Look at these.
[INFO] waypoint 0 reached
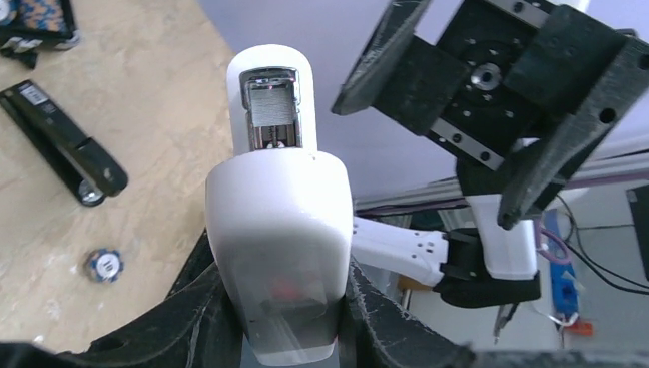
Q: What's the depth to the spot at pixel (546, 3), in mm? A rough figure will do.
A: 242mm.
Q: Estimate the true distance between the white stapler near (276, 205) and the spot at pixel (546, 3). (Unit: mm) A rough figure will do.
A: 230mm.
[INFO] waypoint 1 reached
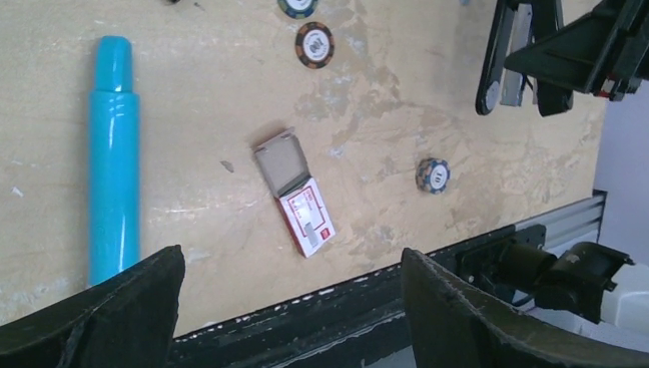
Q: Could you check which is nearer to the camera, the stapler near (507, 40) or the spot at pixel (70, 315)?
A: The spot at pixel (70, 315).
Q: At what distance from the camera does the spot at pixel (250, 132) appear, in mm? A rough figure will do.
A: 363mm.
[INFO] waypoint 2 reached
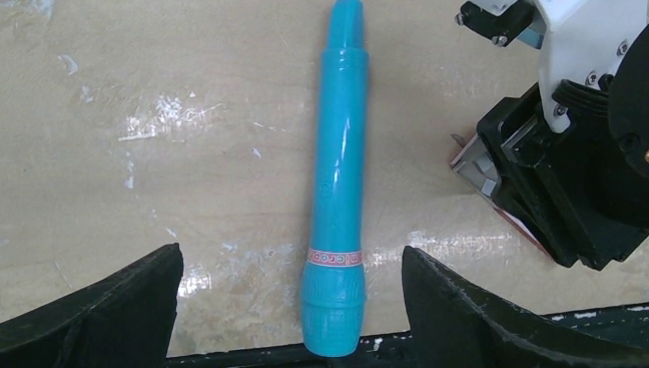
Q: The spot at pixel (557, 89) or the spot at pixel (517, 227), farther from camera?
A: The spot at pixel (517, 227).
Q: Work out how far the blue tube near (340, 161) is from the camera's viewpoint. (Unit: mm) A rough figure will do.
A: 277mm.
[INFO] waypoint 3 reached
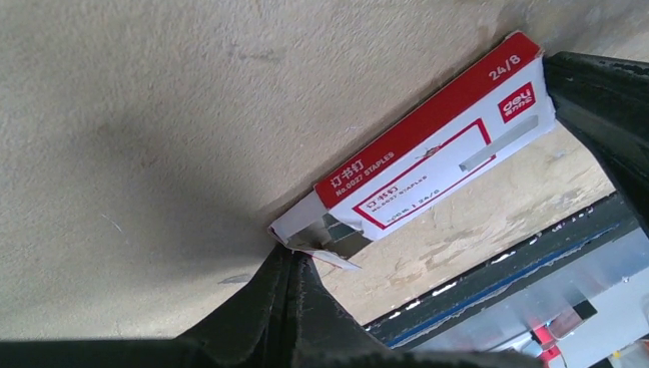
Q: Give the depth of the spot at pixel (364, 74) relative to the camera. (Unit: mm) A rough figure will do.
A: 100mm.
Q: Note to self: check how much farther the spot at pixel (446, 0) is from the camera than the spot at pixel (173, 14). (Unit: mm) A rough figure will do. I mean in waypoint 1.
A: 153mm.
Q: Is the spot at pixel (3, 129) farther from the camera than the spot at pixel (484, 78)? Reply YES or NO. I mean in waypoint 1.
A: NO.
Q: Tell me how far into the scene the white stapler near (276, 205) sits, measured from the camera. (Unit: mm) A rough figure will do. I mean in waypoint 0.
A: 88mm.
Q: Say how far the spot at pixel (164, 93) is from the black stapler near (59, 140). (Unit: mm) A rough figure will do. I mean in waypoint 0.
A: 199mm.
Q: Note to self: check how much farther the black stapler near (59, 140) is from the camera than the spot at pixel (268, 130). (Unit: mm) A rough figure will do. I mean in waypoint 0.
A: 314mm.
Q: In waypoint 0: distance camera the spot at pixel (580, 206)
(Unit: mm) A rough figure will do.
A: 2984mm.
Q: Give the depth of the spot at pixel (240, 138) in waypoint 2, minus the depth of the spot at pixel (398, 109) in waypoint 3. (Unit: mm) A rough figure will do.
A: 183mm.
